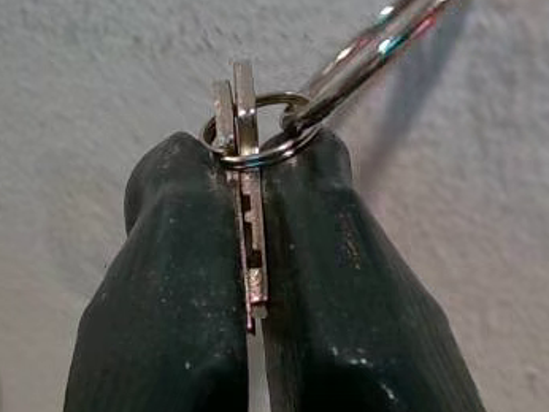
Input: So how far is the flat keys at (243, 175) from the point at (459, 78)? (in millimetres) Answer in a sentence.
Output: The straight-line distance between the flat keys at (243, 175) and the point at (459, 78) is 48 millimetres.
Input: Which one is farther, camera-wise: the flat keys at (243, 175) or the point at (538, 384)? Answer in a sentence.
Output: Given the flat keys at (243, 175) and the point at (538, 384), the farther one from the lens is the point at (538, 384).
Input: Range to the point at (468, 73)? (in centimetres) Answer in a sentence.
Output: Looking through the camera, the point at (468, 73) is about 11.4 centimetres away.
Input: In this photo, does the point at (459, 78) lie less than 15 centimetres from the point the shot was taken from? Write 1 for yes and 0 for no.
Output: 1
